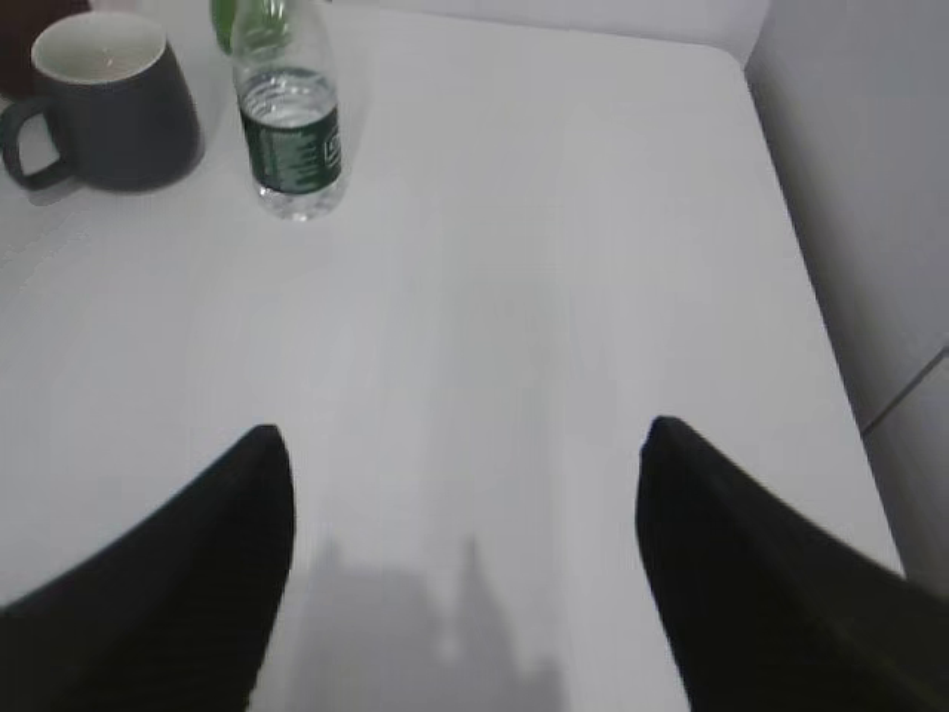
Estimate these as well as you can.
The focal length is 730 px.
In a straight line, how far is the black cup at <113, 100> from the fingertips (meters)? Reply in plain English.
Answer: Straight-line range from the fingertips to the black cup at <113, 100>: 0.393 m.
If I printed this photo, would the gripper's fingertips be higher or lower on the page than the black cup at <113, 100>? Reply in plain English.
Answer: The gripper's fingertips are lower in the photo.
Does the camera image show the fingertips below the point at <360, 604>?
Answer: No.
